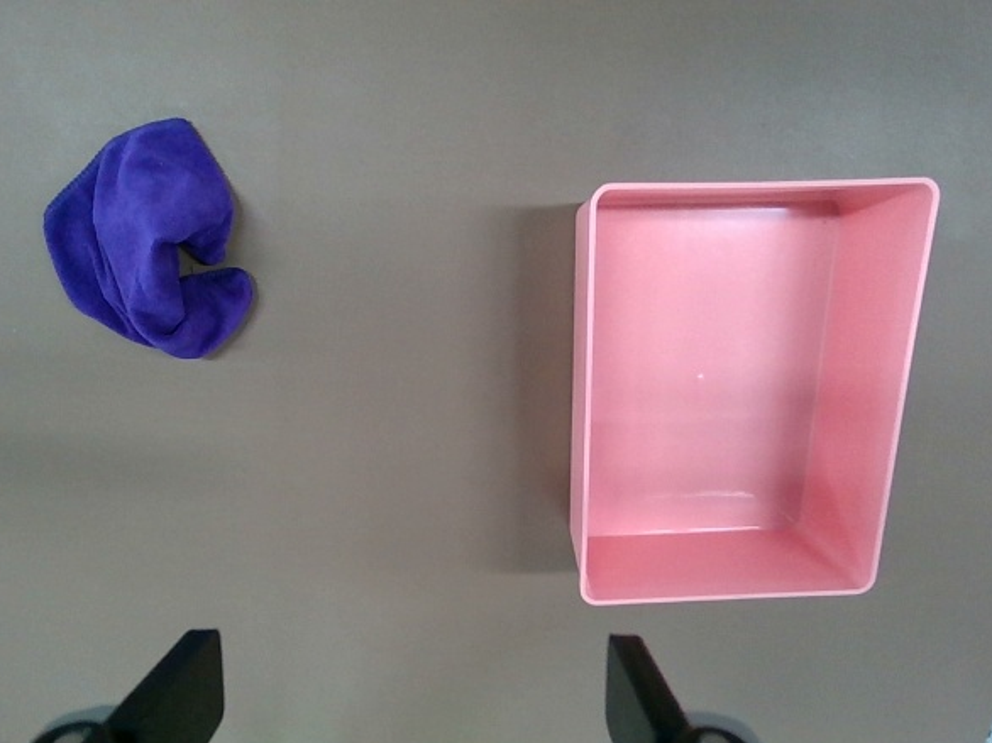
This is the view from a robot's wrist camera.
To be level with the empty pink bin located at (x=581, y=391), the gripper must still advance 35cm.
To be level with the cloth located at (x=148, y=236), the gripper must still advance 32cm.
To point right at the empty pink bin, I need to shift 10cm right and 3cm up.
Laterally, the cloth lies away from the gripper tips by 21cm left.
The up/down offset of the cloth from the tool axis, in the end effector's frame, is 15cm up.
